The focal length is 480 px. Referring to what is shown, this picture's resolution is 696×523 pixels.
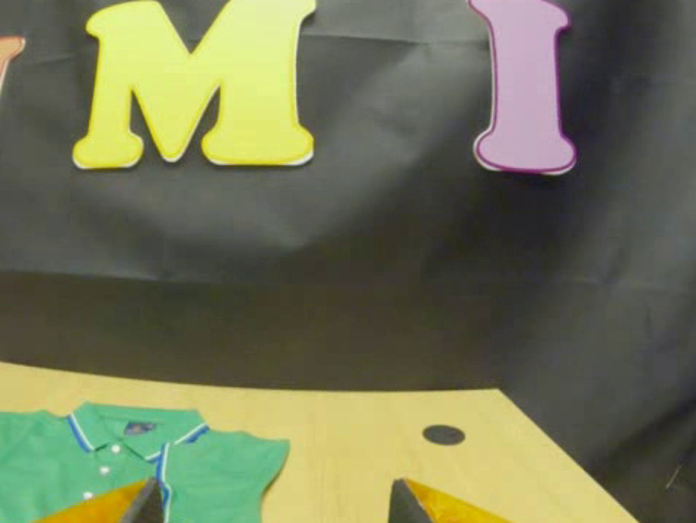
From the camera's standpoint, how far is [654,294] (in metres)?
0.583

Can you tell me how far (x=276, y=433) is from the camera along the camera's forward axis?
52.4 cm

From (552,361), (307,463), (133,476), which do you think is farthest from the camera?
(552,361)

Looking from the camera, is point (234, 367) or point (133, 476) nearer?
point (133, 476)

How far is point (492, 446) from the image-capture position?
1.658ft

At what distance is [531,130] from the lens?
563mm

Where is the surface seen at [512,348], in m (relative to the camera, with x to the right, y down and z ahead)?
(0.250, 0.143, 0.657)

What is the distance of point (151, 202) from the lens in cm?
58.5

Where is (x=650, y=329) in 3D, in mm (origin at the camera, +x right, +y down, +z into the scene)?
(459, 105, 584)

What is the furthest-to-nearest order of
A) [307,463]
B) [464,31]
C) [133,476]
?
[464,31], [307,463], [133,476]

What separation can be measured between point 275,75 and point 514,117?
0.323m

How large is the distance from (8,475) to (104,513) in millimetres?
375

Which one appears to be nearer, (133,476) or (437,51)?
(133,476)

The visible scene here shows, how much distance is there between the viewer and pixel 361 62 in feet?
1.893

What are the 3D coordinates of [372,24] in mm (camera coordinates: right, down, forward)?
(46, -376, 575)

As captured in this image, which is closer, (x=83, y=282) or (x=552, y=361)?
(x=83, y=282)

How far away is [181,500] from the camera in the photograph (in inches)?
13.86

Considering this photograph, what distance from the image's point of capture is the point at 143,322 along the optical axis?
61.1 centimetres

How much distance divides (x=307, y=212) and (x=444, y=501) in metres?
0.500

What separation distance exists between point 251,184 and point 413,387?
406 mm

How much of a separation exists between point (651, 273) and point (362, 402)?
0.482 m

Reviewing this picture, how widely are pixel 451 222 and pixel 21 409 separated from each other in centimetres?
63.9

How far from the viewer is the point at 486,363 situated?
2.187 ft
